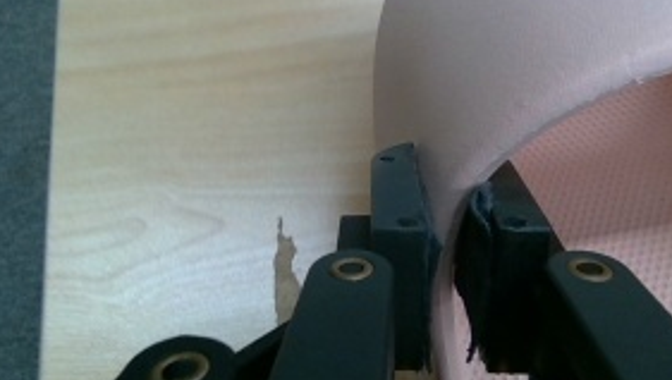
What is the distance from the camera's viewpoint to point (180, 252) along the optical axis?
17.6 cm

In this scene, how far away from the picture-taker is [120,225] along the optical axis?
0.177 m

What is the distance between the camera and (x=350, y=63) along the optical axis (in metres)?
0.209

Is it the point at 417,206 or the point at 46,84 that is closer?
the point at 417,206

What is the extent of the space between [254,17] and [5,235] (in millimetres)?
746

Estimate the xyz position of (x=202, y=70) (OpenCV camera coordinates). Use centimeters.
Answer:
(-5.0, -4.5, 20.0)

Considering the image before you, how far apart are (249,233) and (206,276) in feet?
0.065

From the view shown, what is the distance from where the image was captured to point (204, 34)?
0.205 metres

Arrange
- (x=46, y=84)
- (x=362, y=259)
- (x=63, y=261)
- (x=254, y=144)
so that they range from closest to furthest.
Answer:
(x=362, y=259) < (x=63, y=261) < (x=254, y=144) < (x=46, y=84)

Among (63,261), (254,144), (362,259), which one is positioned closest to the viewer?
(362,259)

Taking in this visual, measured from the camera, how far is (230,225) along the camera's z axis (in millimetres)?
181

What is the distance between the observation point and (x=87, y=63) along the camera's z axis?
0.196m

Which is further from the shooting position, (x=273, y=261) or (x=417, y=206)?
(x=273, y=261)

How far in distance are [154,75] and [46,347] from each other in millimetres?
98

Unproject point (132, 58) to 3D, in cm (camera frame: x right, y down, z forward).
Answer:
(-7.5, -4.9, 19.8)

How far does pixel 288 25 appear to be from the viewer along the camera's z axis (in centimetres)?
21.1

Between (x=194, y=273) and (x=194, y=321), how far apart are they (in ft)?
0.050

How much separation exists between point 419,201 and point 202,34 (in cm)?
15.0

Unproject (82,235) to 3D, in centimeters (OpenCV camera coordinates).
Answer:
(-8.1, 1.5, 17.5)

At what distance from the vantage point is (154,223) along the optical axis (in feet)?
0.586

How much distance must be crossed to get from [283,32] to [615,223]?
0.475 ft

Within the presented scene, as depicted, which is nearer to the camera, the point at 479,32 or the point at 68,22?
the point at 479,32

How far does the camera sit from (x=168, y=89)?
19.6 centimetres
